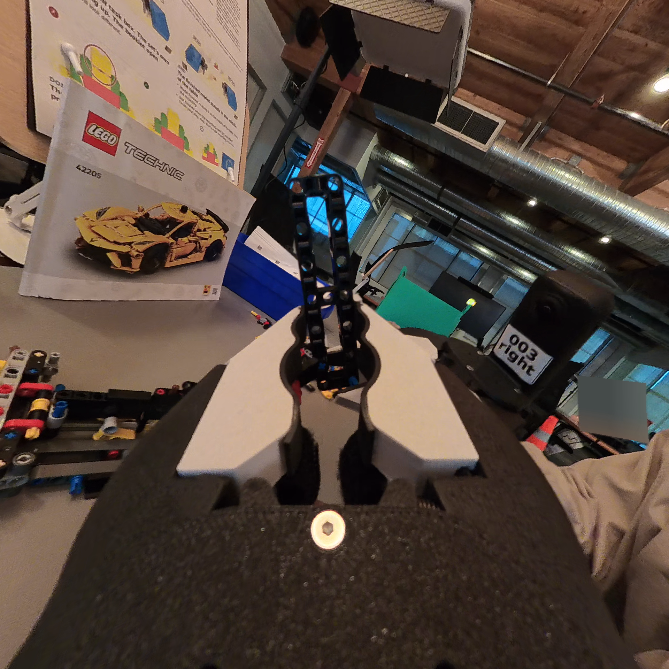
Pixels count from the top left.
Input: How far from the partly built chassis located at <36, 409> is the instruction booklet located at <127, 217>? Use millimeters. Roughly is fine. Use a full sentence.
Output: The distance from the instruction booklet located at <127, 217> to the partly built chassis located at <36, 409> is 228 millimeters.
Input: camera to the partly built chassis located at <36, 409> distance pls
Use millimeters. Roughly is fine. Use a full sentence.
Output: The distance from the camera to the partly built chassis located at <36, 409> is 159 millimeters.
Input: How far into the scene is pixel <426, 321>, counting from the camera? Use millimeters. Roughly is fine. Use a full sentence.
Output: The camera sees pixel <426, 321> at a depth of 1447 millimeters.
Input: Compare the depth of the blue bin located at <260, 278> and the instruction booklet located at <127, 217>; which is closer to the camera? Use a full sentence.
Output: The nearer to the camera, of the blue bin located at <260, 278> and the instruction booklet located at <127, 217>, is the instruction booklet.
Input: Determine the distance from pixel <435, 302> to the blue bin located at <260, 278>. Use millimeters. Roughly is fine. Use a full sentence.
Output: The real-world distance between pixel <435, 302> and the blue bin located at <260, 278> is approximately 1083 millimeters.
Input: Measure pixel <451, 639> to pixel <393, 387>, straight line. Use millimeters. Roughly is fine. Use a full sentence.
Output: As the crow flies, pixel <451, 639> to pixel <393, 387> is 53 millimeters.
